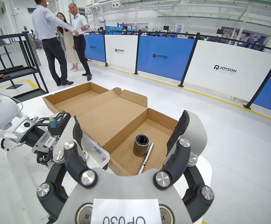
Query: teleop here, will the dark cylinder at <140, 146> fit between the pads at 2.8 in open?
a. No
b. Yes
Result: b
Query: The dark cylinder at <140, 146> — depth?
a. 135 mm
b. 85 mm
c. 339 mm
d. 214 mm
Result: c
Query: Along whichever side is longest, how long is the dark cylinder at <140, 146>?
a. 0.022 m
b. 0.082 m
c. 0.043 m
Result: b
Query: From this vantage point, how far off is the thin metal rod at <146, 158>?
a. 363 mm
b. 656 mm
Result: a
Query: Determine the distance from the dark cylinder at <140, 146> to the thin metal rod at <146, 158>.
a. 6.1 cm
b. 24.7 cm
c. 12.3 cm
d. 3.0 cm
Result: a
